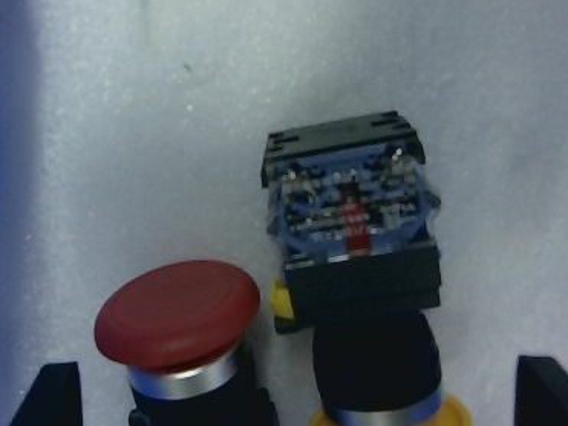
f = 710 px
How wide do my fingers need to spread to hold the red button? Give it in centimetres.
Approximately 4.3 cm.

